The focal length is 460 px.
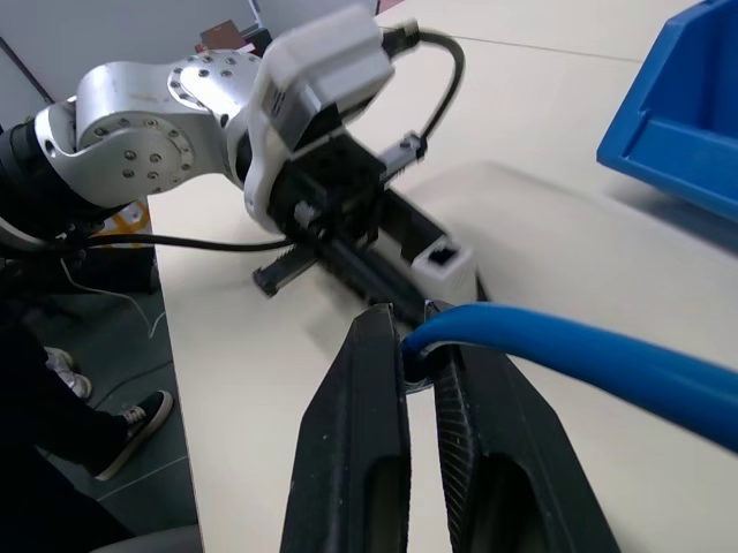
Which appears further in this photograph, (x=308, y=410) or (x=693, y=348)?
(x=693, y=348)

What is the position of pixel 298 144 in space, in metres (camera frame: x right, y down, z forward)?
(-0.028, -0.054, 0.180)

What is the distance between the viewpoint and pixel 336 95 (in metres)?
0.15

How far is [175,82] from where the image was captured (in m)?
0.23

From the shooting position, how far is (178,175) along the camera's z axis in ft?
0.82

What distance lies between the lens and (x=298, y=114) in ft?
0.53

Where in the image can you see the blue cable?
[577,356]

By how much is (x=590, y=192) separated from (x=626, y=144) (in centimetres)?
4.0

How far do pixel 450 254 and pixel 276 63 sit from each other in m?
0.10

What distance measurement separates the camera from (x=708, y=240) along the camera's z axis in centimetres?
20.0

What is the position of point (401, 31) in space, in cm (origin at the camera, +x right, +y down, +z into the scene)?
(1.4, -10.3, 18.6)

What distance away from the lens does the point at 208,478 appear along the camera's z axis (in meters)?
0.19

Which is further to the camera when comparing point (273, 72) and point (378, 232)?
point (378, 232)

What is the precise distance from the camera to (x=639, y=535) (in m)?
0.13

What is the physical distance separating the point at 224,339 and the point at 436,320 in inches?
7.99

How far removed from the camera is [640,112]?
0.672 ft

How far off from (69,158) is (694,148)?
0.29 m

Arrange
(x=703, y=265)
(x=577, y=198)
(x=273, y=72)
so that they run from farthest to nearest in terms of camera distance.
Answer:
(x=577, y=198)
(x=703, y=265)
(x=273, y=72)
